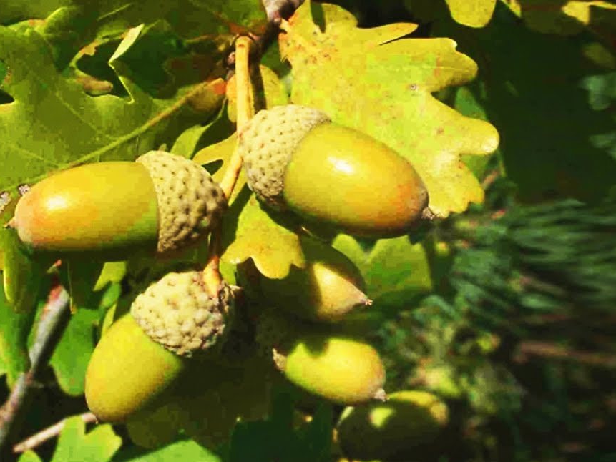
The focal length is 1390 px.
- Could you tell me whether the scaly acorn cap located at [184, 313] would fit into a gap 3 centimetres wide?
- Yes.
- Tell me how long the thin branch located at [235, 155] is, end to end. Use a full sentence.
- Lengthwise, the thin branch located at [235, 155] comes in at around 4.2 centimetres.
- the acorn located at [122, 207], width
Use a full sentence.
- In reality, the acorn located at [122, 207] is 1.4 centimetres wide.
